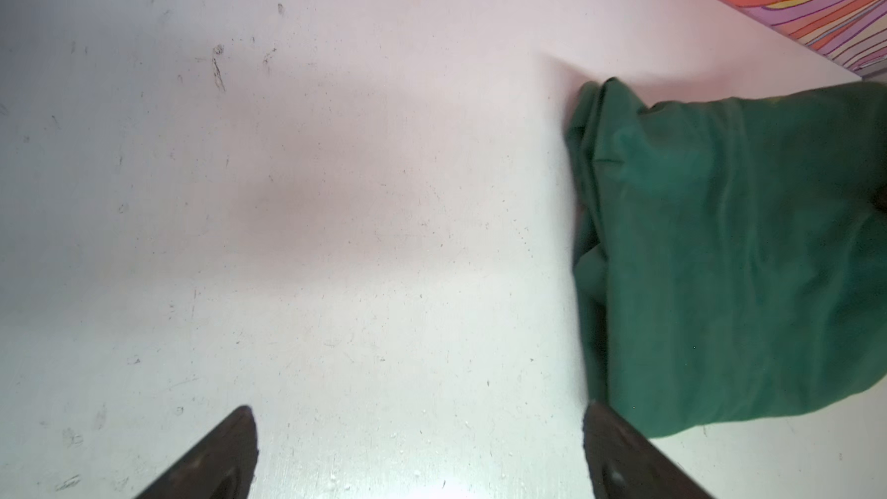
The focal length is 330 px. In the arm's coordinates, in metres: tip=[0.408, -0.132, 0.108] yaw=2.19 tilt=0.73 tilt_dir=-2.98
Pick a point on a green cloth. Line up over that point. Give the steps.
Green cloth: at (733, 257)
Where the gripper would land: (348, 369)
Gap right in the picture ~ 0.286 m
Gap up in the picture ~ 0.062 m
Picture right, in the arm's axes = (cos(yaw), sin(yaw)) = (cos(2.19), sin(2.19)) = (-0.580, 0.814)
Picture up, in the arm's axes = (-sin(yaw), cos(yaw)) = (-0.814, -0.580)
Move = gap right * picture right + gap up * picture up = 0.286 * (-0.580, 0.814) + 0.062 * (-0.814, -0.580) = (-0.216, 0.197) m
Goal = tip + move = (0.408, -0.132) + (-0.216, 0.197) = (0.192, 0.065) m
Distance to move = sqrt((-0.216)**2 + 0.197**2) = 0.292 m
Already lined up (within 0.02 m)? 0.292 >= 0.02, so no
